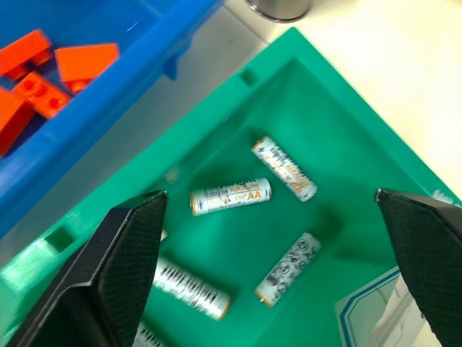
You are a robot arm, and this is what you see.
Check the length of the batteries at pixel (232, 196). (in millimetres)
about 57 millimeters
I'm curious how wide the batteries at pixel (232, 196) is. (in millimetres)
about 14 millimeters
